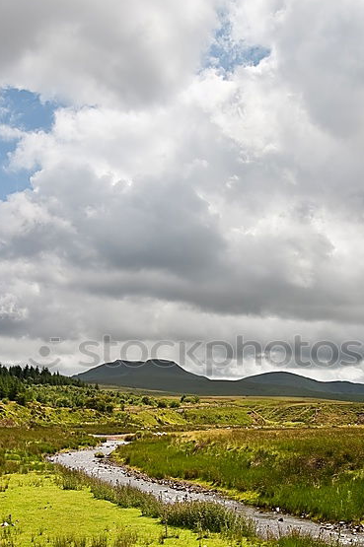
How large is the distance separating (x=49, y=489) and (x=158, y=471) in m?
12.2

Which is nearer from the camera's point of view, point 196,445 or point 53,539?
point 53,539

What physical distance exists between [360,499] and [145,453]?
878 inches

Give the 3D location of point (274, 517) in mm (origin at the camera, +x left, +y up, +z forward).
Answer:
(-4077, -10882, 19457)

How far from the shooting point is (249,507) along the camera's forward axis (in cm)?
2190

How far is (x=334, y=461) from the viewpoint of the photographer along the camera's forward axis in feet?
79.8

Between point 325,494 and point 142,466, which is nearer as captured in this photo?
point 325,494

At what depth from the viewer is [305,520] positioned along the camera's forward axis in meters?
19.2

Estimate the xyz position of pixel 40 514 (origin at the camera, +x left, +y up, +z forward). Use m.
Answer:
(4.99, -8.64, 15.85)

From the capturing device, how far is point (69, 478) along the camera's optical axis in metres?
23.8

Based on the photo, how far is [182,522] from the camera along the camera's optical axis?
15852 mm

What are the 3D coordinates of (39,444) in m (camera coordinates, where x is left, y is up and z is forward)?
(14.06, -17.37, 45.63)

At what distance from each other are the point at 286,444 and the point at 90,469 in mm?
14355

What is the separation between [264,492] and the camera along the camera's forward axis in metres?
23.6

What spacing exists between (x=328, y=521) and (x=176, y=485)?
11.2m

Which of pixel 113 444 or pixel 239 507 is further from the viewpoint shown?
pixel 113 444

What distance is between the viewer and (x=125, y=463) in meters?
37.7

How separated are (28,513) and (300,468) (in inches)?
591

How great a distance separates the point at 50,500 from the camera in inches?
726

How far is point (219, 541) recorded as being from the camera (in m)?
13.5

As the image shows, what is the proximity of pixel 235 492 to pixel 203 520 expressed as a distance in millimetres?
9737

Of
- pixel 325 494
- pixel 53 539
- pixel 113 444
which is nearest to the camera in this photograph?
pixel 53 539

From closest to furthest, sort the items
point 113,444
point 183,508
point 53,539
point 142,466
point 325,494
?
point 53,539 < point 183,508 < point 325,494 < point 142,466 < point 113,444
